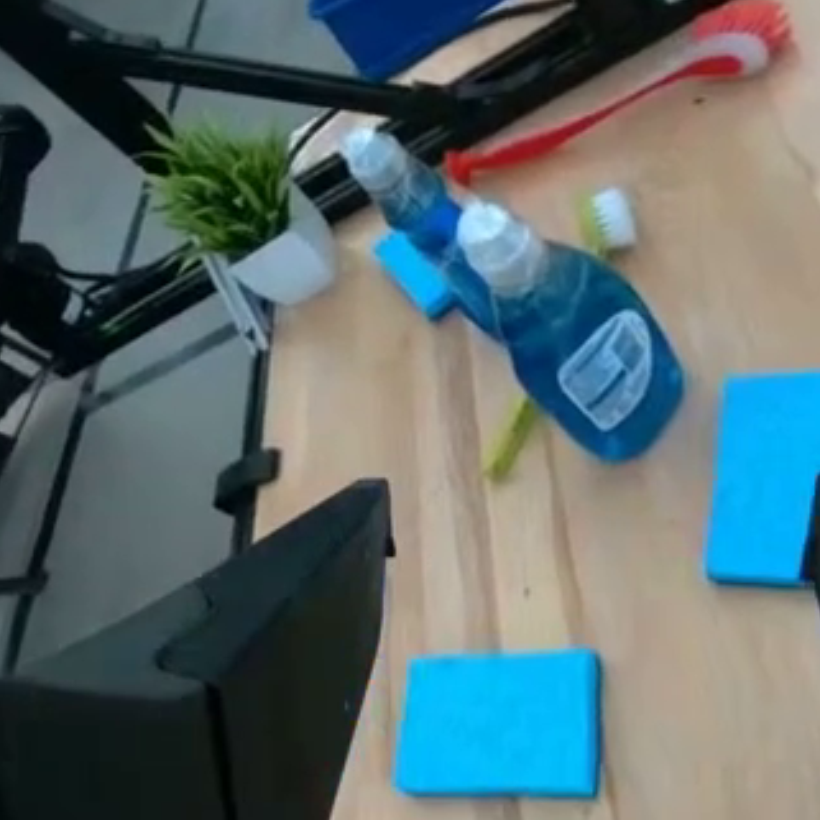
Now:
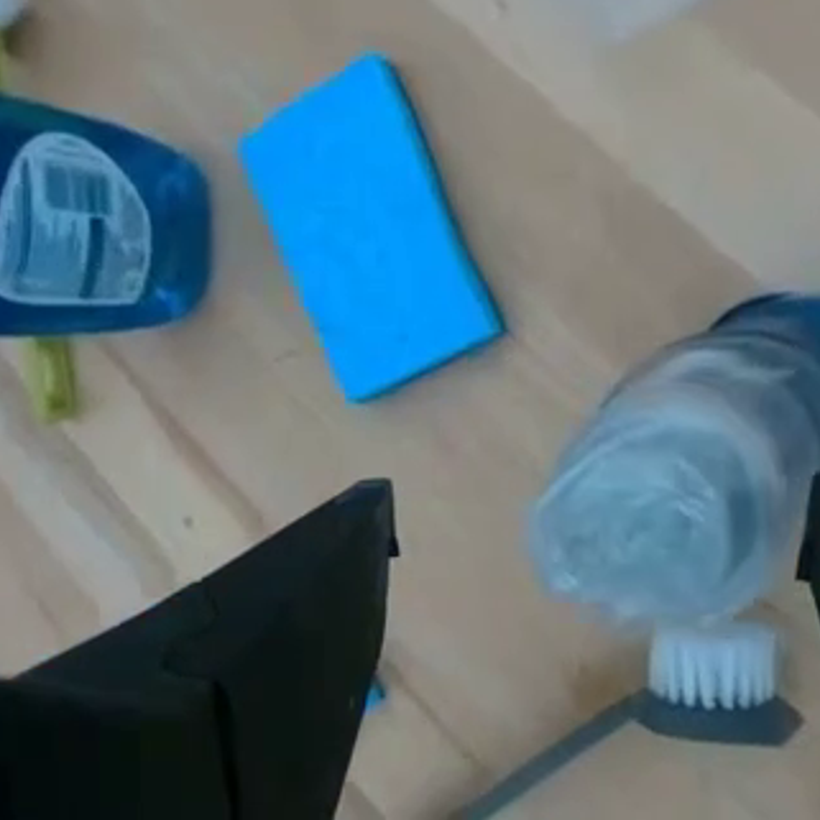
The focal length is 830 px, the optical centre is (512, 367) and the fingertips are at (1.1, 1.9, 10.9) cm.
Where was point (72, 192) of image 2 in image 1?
[625, 349]
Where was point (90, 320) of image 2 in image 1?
[577, 424]
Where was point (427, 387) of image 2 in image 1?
[762, 595]
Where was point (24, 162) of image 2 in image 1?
[617, 318]
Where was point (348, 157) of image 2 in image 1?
[798, 421]
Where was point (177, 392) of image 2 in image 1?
[577, 504]
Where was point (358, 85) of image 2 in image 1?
out of view
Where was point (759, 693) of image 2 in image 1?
out of view
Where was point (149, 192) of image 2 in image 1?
[657, 374]
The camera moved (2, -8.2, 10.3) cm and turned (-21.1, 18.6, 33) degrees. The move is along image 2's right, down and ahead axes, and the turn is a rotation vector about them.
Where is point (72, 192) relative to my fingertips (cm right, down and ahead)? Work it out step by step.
Match in image 1: (625, 349)
Lens distortion: small
Without the rotation = (625, 349) rotated by (21.1, -18.6, -33) degrees = (238, 54)
Shift in x = 238 - 72 = 166 px
Pixels from centre = 238 - 512 = -274 px
Depth = (focal length × move right - pixels from centre × move ahead) / shift = (830 × 2 - (-274) × 10.3) / 166 = (1660 - (-2822.2)) / 166 = 4482.2 / 166 = 27.0 cm
Right of the camera ≈ -14.5 cm
Down from the camera ≈ -5.7 cm
Offset = (right, down, depth) - fingertips = (-14.5, -5.7, 27.0) - (1.1, 1.9, 10.9) = (-15.6, -7.6, 16.1) cm
Would the fingertips close on that exact spot? no
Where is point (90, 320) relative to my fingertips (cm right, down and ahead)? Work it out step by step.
Match in image 1: (577, 424)
Lens distortion: small
Without the rotation = (577, 424) rotated by (21.1, -18.6, -33) degrees = (243, 155)
Shift in y = 155 - 320 = -165 px
Pixels from centre = 155 - 367 = -212 px
Depth = (focal length × move down - pixels from centre × move ahead) / shift = (830 × (-8.2) - (-212) × 10.3) / (-165) = (-6806 - (-2183.6)) / (-165) = -4622.4 / (-165) = 28.0 cm
Right of the camera = (x - centre x) × depth / focal length = (90 - 512) × 28.0 / 830 = -14.2 cm
Down from the camera = (y - centre y) × depth / focal length = (320 - 367) × 28.0 / 830 = -1.6 cm
Offset = (right, down, depth) - fingertips = (-14.2, -1.6, 28.0) - (1.1, 1.9, 10.9) = (-15.3, -3.5, 17.1) cm
Would the fingertips close on that exact spot? no
